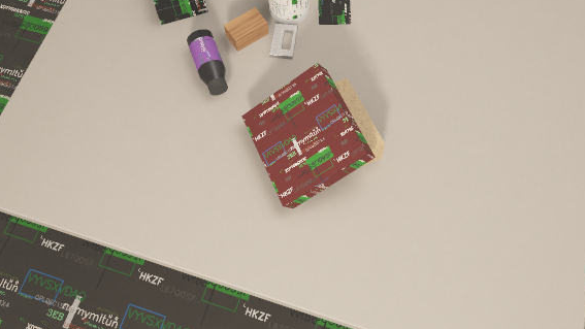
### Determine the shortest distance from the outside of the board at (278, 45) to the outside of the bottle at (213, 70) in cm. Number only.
8

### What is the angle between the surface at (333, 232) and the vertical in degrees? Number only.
90

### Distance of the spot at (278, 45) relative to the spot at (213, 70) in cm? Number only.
12

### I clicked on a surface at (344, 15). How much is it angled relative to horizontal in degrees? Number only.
0

